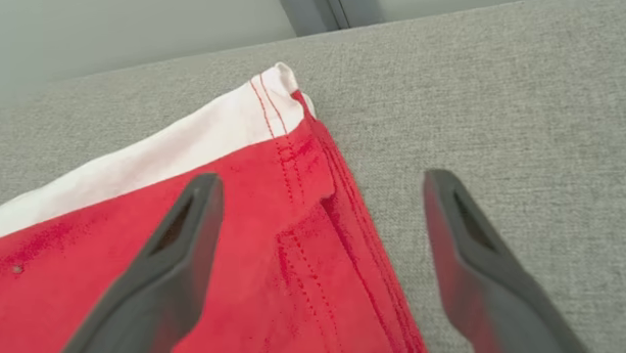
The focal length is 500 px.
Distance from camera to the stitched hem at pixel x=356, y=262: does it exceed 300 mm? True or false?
false
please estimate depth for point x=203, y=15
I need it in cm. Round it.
I'd estimate 61 cm.
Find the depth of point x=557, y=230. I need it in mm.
The camera is 165 mm from point x=557, y=230.
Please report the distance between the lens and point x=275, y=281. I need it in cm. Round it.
19 cm or so.
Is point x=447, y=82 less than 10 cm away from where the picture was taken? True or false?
false
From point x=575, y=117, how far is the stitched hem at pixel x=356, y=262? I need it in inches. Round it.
4 in or so.
